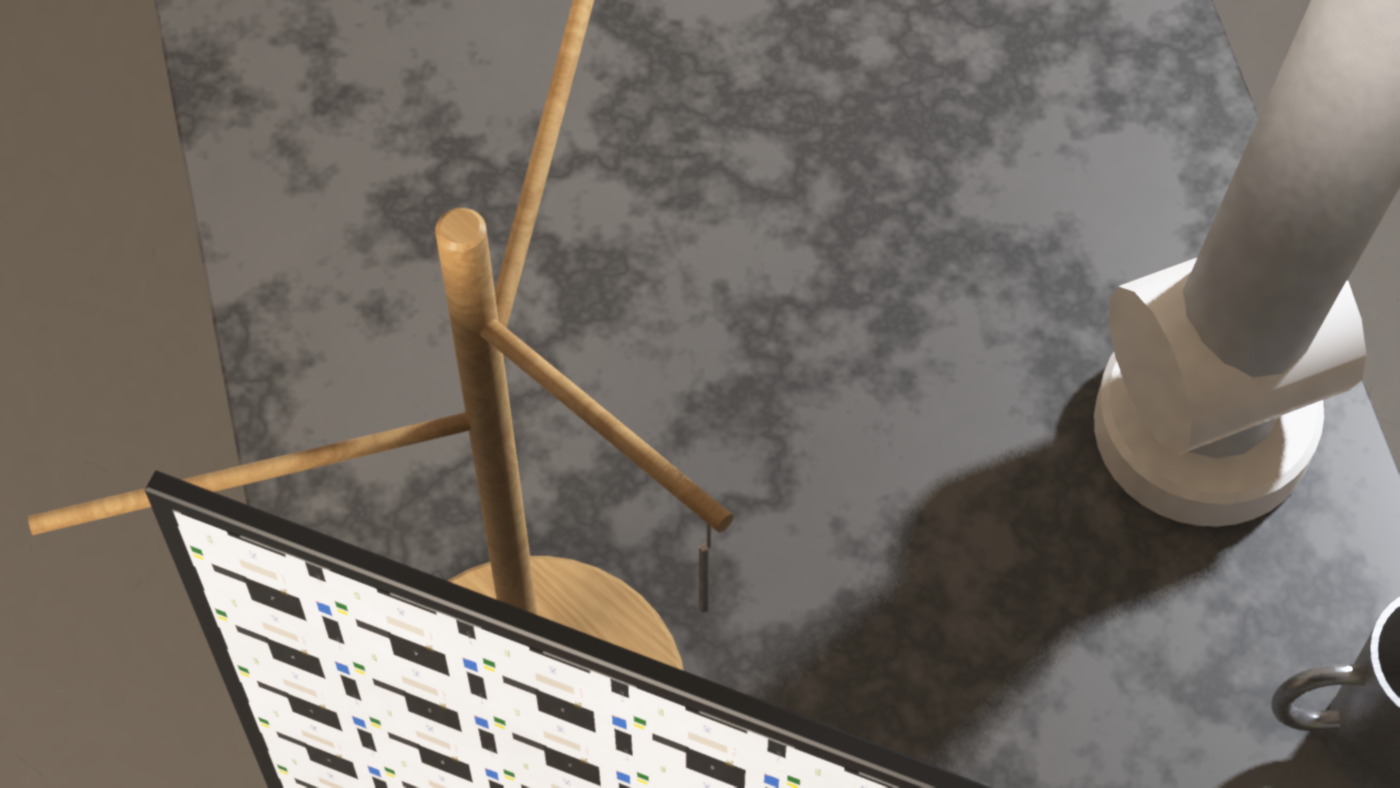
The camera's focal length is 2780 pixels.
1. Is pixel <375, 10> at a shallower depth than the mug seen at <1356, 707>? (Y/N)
N
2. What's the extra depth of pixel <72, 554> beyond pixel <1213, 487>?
around 2.9 ft
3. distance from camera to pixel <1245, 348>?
around 4.2 ft
